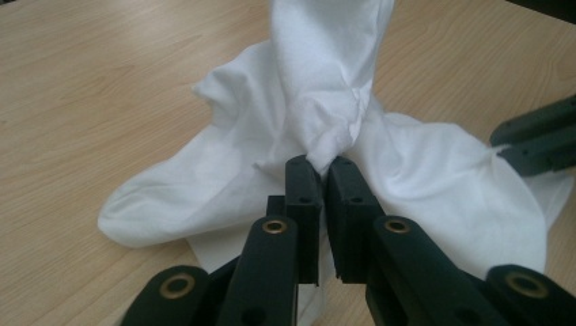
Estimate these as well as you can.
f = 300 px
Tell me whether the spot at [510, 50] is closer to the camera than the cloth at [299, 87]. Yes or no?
no

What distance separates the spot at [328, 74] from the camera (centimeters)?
about 11.8 centimeters

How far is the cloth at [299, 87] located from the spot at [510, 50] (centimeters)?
about 29.3 centimeters

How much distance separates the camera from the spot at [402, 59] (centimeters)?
about 27.6 centimeters

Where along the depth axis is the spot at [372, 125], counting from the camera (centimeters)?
about 12.8 centimeters

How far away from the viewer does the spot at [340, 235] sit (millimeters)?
about 76 millimeters

